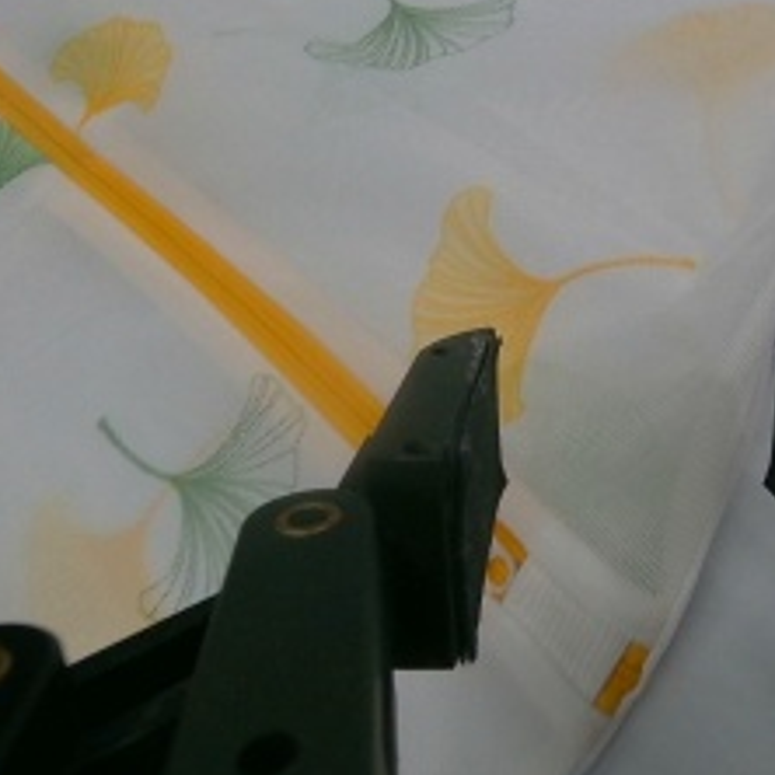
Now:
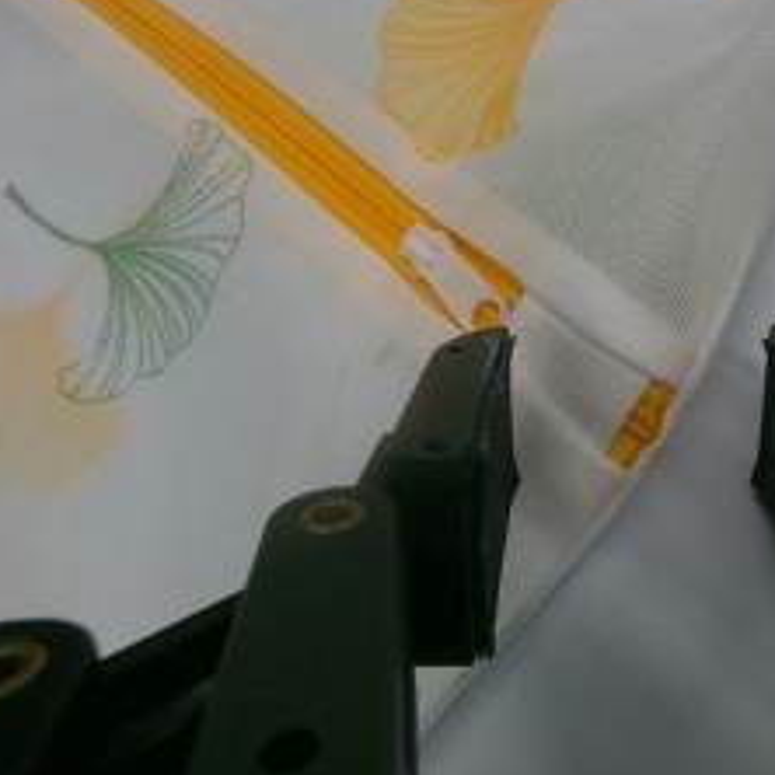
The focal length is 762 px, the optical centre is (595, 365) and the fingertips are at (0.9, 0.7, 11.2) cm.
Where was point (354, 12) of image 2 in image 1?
[395, 279]
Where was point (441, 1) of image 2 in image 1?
[462, 283]
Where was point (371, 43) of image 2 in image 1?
[405, 316]
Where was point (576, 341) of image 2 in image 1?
[568, 606]
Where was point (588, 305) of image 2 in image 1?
[579, 573]
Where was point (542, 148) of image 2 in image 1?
[544, 430]
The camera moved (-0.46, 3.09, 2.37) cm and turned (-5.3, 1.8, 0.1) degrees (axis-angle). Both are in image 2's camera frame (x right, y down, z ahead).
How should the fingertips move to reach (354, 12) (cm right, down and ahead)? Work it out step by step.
In image 1: (395, 279)
Lens distortion: small
Corrected for the turn = (395, 279) rotated by (5.3, -1.8, -0.1) degrees = (366, 206)
Parallax in y = 206 − 12 = 194 px
Pixels from centre = 206 − 365 = -159 px
Depth = (focal length × move down − pixels from centre × move ahead) ÷ parallax = (762 × 3.09 − (-159) × 2.37) ÷ 194 = (2354.58 − (-376.83)) ÷ 194 = 2731.41 ÷ 194 = 14.1 cm
Right of the camera = (x − centre x) × depth ÷ focal length = (354 − 595) × 14.1 ÷ 762 = -4.5 cm
Down from the camera = (y − centre y) × depth ÷ focal length = (12 − 365) × 14.1 ÷ 762 = -6.5 cm
From the fingertips = (right, down, depth) − fingertips = (-4.5, -6.5, 14.1) − (0.9, 0.7, 11.2) = (-5.4, -7.2, 2.9) cm
Is that point where the fingertips would close? no
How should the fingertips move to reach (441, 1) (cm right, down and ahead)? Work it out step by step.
In image 1: (462, 283)
Lens distortion: small
Corrected for the turn = (462, 283) rotated by (5.3, -1.8, -0.1) degrees = (435, 210)
Parallax in y = 210 − 1 = 209 px
Pixels from centre = 210 − 365 = -155 px
Depth = (focal length × move down − pixels from centre × move ahead) ÷ parallax = (762 × 3.09 − (-155) × 2.37) ÷ 209 = (2354.58 − (-367.35)) ÷ 209 = 2721.93 ÷ 209 = 13.0 cm
Right of the camera = (x − centre x) × depth ÷ focal length = (441 − 595) × 13.0 ÷ 762 = -2.6 cm
Down from the camera = (y − centre y) × depth ÷ focal length = (1 − 365) × 13.0 ÷ 762 = -6.2 cm
From the fingertips = (right, down, depth) − fingertips = (-2.6, -6.2, 13.0) − (0.9, 0.7, 11.2) = (-3.5, -6.9, 1.8) cm
Is that point where the fingertips would close? no
